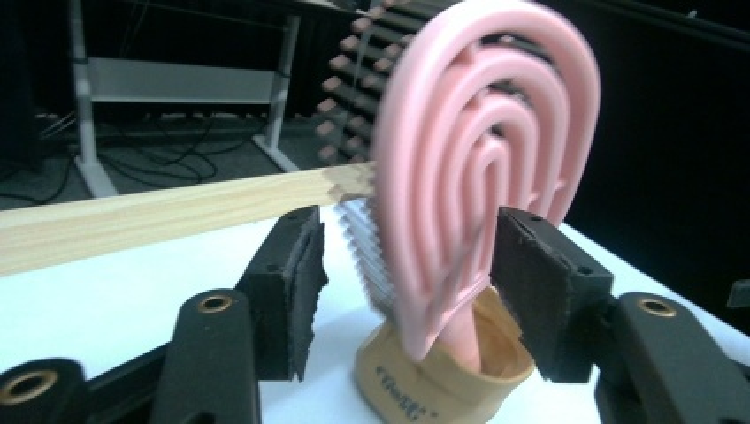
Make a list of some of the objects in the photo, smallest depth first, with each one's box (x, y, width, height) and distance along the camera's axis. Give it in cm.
1. white desk: [0, 207, 750, 217]; 22.5 cm
2. white desk: [69, 0, 274, 198]; 129.0 cm
3. black cable: [115, 124, 103, 60]; 155.6 cm

